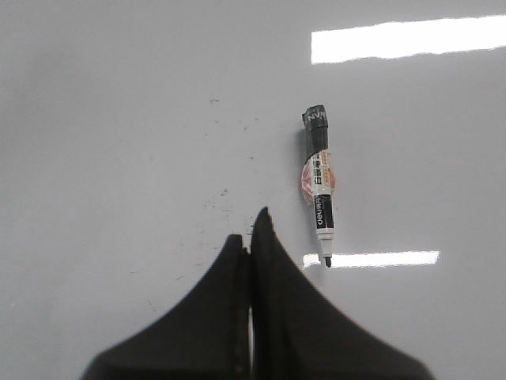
Input: Someone who gets it wrong says the black-and-white marker at (318, 183) is on which side of the gripper in the camera view, right or left?
Output: left
Input: If you cut the photo in half but wanted to keep the part of the whiteboard at (119, 119), which half would you keep, left or right?
Output: left
